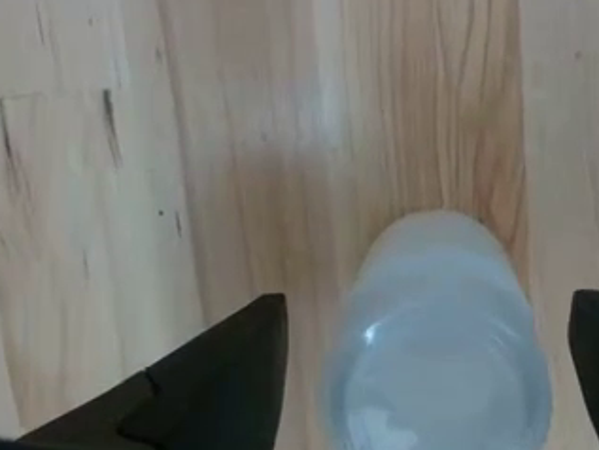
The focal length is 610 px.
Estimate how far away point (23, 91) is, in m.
0.141
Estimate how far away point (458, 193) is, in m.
0.135
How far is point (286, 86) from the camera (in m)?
0.135
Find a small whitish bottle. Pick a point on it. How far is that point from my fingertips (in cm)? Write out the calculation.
Where the fingertips would meet: at (429, 321), depth: about 11.0 cm
Small whitish bottle: at (439, 382), depth: about 7.9 cm
Ahead = object depth - fingertip depth = 7.9 - 11.0 = -3.1 cm
Right of the fingertips: about -0.1 cm
Down from the fingertips: about 0.3 cm
Total distance = sqrt(ahead^2 + right^2 + down^2) = sqrt((-3.1)^2 + (-0.1)^2 + 0.3^2) = 3.1 cm
